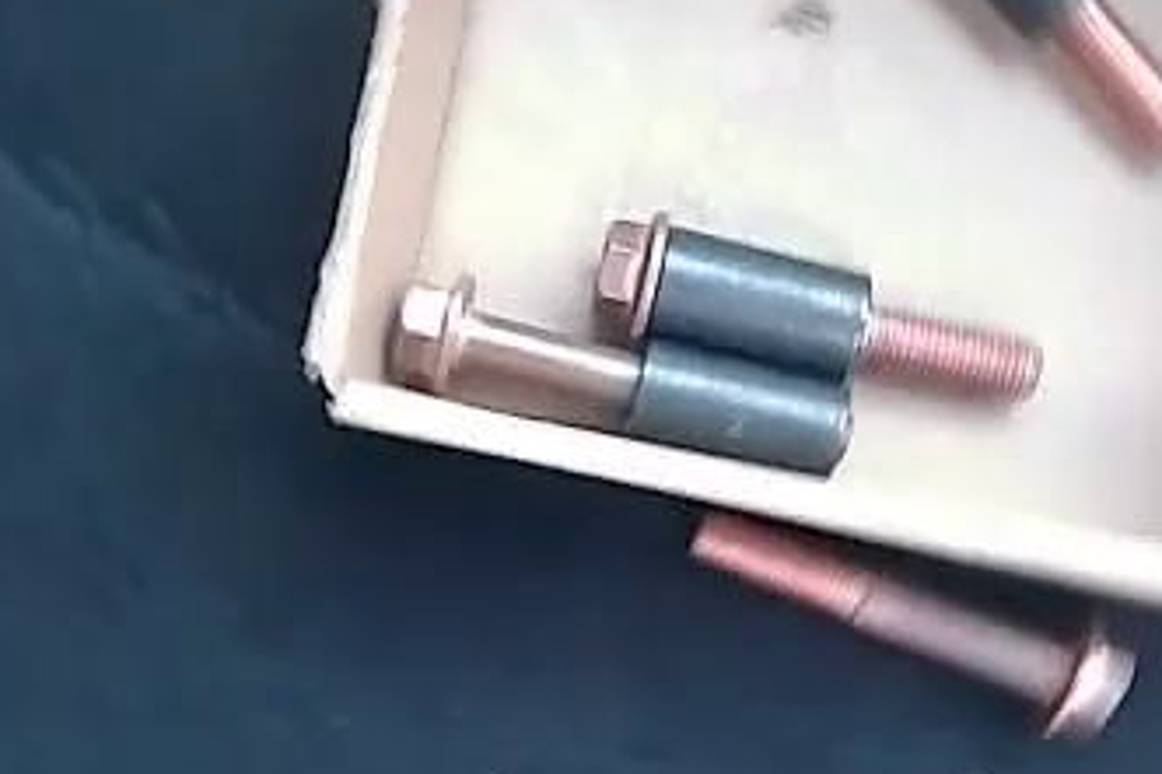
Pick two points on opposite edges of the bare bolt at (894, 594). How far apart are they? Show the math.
True size ≈ 7.1 cm
Edge pixels: (733, 515), (1119, 705)
Apparent size = √((1119 - 733)² + (705 - 515)²) = 430 px
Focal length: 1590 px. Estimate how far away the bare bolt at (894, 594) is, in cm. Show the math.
Depth = focal length × true size / apparent size = 1590 × 7.1 / 430 = 26.3 cm
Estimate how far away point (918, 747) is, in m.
0.278
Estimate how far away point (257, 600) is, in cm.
27.0
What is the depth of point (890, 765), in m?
0.278
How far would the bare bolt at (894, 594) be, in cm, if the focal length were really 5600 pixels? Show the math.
Depth = focal length × true size / apparent size = 5600 × 7.1 / 430 = 92.5 cm
